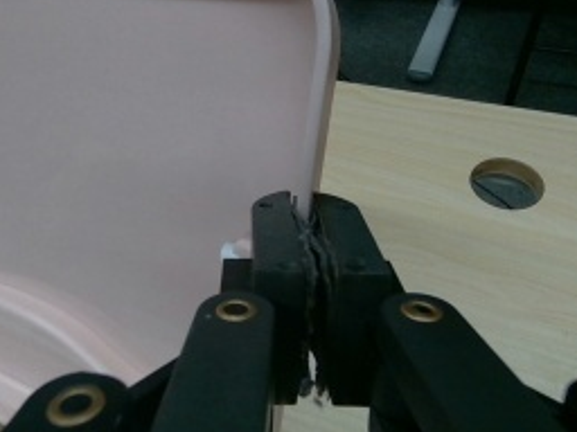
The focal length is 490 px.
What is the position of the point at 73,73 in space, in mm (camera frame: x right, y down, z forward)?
(-78, -52, 171)

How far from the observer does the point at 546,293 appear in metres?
0.310

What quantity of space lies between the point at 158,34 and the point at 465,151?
0.957ft

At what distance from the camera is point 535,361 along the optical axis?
28.6cm

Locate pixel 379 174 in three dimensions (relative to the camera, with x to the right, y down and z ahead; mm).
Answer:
(69, -32, 380)

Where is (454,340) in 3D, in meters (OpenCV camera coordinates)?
(0.022, 0.016, 0.067)

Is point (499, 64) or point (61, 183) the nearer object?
point (61, 183)

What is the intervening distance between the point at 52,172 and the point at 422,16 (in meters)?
1.644

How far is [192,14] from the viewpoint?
0.148 m

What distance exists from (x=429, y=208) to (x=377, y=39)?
1.339 m

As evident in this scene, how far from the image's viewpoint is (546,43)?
1460 millimetres

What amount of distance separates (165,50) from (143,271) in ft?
0.259

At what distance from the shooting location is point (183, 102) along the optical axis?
160 mm

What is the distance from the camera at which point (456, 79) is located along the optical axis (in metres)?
1.409

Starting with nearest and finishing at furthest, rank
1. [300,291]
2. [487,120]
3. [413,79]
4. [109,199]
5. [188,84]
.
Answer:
1. [300,291]
2. [188,84]
3. [109,199]
4. [487,120]
5. [413,79]

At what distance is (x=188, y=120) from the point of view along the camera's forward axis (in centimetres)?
16.1

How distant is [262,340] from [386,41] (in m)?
1.621

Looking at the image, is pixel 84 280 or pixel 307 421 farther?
pixel 307 421

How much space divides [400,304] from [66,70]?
153mm

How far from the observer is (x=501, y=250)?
0.331 m

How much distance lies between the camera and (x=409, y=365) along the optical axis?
6.3 centimetres

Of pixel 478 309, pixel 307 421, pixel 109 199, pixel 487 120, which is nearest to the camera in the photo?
pixel 109 199
